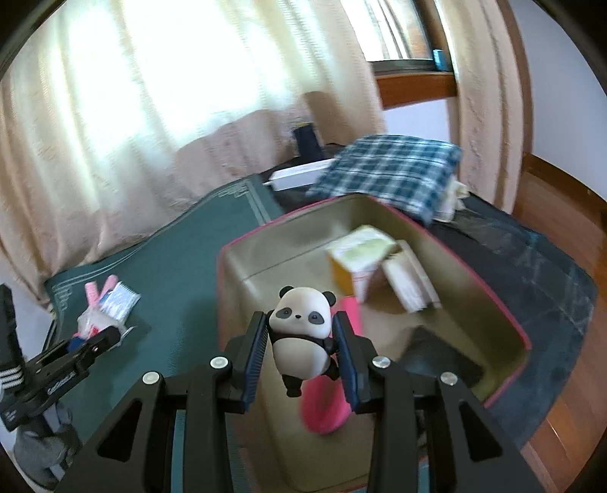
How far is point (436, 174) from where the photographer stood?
0.723 ft

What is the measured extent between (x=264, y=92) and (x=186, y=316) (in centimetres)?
51.3

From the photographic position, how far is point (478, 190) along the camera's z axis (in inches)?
34.84

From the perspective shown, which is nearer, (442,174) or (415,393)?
(415,393)

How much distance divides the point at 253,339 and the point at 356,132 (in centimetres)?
54.9

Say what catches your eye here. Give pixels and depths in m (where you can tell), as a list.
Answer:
- open red tin box (507, 315)
- white packet (409, 280): 0.162 m
- folded plaid cloth (390, 170): 0.263 m
- white box (299, 173): 0.438 m
- yellow carton (355, 261): 0.195 m

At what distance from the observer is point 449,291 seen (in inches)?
6.49

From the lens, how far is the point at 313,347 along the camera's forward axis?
3.86 inches

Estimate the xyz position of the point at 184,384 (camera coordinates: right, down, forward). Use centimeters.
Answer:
(-4.0, 4.4, 6.6)

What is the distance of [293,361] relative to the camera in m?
0.096

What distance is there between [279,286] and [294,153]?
1.473 feet

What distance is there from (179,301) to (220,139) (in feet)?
1.323

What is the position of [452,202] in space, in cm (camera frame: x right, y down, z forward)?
(19.5, -7.2, 24.2)

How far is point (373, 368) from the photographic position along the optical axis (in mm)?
72

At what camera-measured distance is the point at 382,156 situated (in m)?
0.292

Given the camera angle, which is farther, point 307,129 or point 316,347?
point 307,129

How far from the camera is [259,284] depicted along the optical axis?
27.7 centimetres

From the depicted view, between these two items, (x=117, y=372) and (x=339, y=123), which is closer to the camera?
(x=117, y=372)
